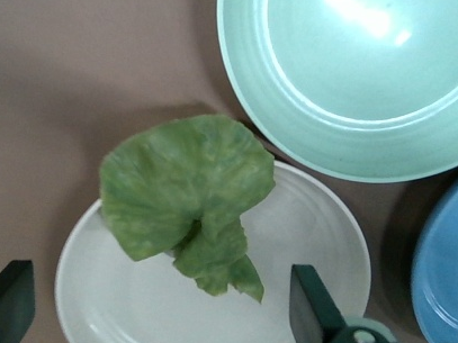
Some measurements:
The lateral offset of the lettuce at [188, 195] from the gripper fingertips is 1 centimeter to the right.
In camera coordinates, the beige plate at [311, 240] has a depth of 28 centimeters.
The horizontal offset in the image from the tool tip to the beige plate at [311, 240] is 9 centimeters to the right.
Depth-wise, along the approach, the lettuce at [188, 195] lies in front of the fingers by 7 centimeters.
